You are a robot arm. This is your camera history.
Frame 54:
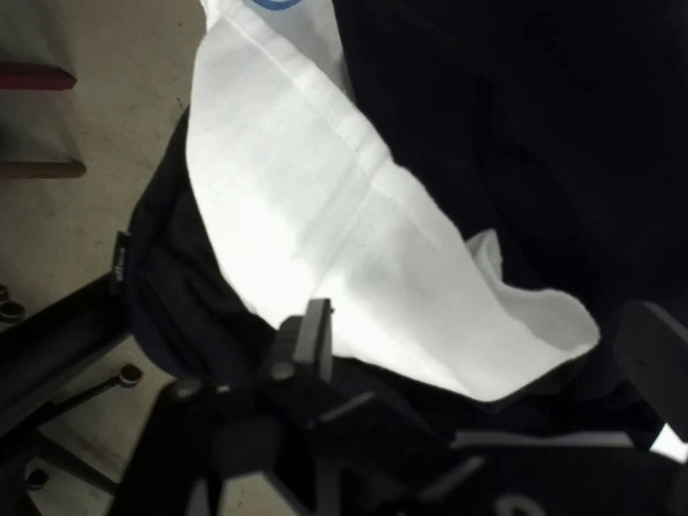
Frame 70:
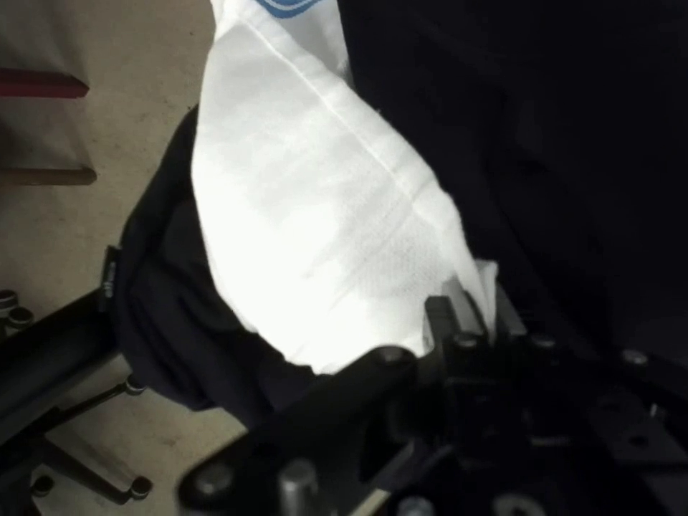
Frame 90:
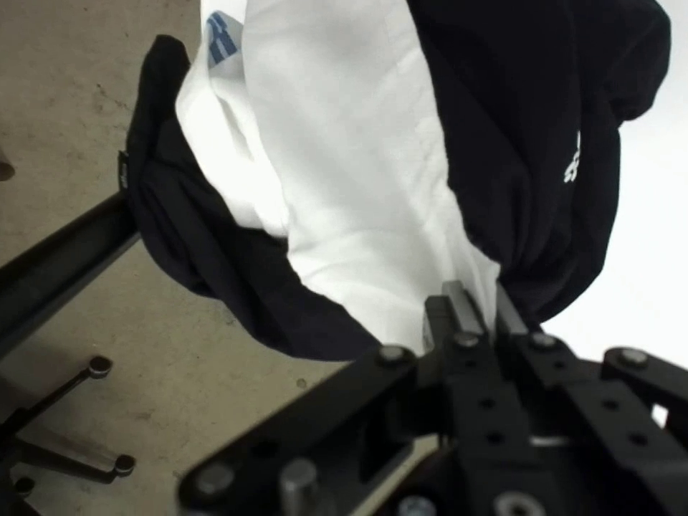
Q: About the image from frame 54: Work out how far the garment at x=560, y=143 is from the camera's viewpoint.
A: Approximately 15.8 cm.
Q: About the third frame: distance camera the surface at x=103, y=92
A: Looks like 124.9 cm.
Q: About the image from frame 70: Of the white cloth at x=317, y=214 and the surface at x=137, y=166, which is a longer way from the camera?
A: It would be the surface at x=137, y=166.
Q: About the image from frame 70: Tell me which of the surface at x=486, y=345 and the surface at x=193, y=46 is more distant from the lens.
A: It's the surface at x=193, y=46.
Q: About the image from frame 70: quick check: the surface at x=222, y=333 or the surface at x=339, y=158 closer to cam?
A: The surface at x=339, y=158 is nearer.
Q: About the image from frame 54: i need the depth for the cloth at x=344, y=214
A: About 18.9 cm.
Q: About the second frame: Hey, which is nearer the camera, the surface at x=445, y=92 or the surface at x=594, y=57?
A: It looks like the surface at x=594, y=57 is nearer.
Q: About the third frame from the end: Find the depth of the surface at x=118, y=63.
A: Estimated at 122.4 cm.
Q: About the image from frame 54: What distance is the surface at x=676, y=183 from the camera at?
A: It's 15.0 cm away.
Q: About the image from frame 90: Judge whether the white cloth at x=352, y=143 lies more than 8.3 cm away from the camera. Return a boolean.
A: true
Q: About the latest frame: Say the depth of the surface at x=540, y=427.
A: The camera is 11.2 cm from the surface at x=540, y=427.
